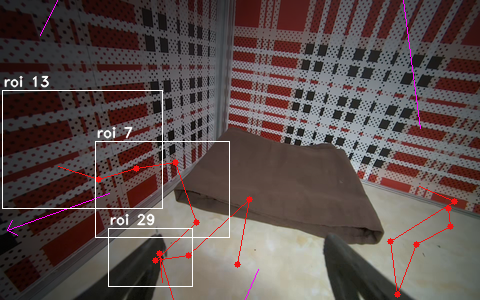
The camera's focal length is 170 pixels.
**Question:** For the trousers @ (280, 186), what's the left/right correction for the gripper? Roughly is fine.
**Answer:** Should be 7 centimeters to the right.

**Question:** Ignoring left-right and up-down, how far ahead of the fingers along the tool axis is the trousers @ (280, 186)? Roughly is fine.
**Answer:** 20 centimeters forward.

